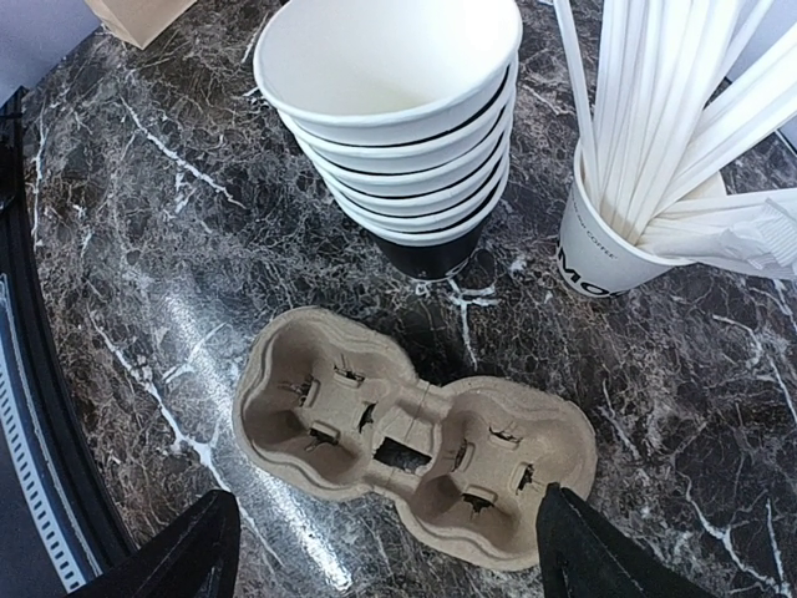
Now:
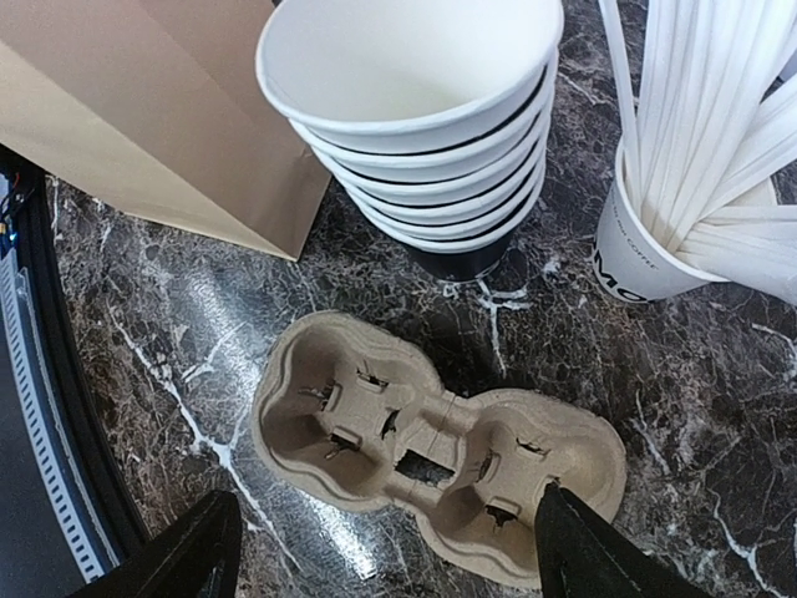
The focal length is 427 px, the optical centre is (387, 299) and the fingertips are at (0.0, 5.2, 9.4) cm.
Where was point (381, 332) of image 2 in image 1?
[358, 325]
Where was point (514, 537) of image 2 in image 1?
[492, 522]
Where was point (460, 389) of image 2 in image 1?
[433, 380]
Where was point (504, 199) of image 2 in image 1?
[473, 192]
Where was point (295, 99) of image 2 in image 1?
[285, 94]
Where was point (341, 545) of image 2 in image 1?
[323, 538]
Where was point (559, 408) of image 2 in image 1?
[529, 393]
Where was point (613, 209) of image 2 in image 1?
[573, 206]
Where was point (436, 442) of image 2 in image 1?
[413, 428]
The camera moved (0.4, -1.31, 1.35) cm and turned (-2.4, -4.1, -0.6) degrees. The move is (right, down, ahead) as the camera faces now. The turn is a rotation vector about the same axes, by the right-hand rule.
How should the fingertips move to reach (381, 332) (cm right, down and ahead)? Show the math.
In image 1: (358, 325)
Lens distortion: small
Corrected for the turn = (358, 325) rotated by (2.4, 4.1, 0.6) degrees = (388, 307)
Parallax in y = 307 - 332 = -25 px
Pixels from centre = 307 - 299 = 8 px
Depth = (focal length * move down - pixels from centre * move ahead) / parallax = (427 * (-1.31) - 8 * 1.35) / (-25) = (-559.37 - 10.8) / (-25) = -570.17 / (-25) = 22.8 cm
Right of the camera = (x - centre x) * depth / focal length = (381 - 387) * 22.8 / 427 = -0.3 cm
Down from the camera = (y - centre y) * depth / focal length = (332 - 299) * 22.8 / 427 = 1.8 cm
From the fingertips = (right, down, depth) - fingertips = (-0.3, 1.8, 22.8) - (0.0, 5.2, 9.4) = (-0.3, -3.4, 13.4) cm
Between the fingers? no
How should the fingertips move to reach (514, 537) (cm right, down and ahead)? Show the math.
In image 1: (492, 522)
Lens distortion: too large to triangulate
Depth by eye ≈ 21.3 cm
Right of the camera ≈ 7.4 cm
Down from the camera ≈ 13.7 cm
From the fingertips = (right, down, depth) - fingertips = (7.4, 13.7, 21.3) - (0.0, 5.2, 9.4) = (7.4, 8.5, 11.9) cm
Between the fingers? no
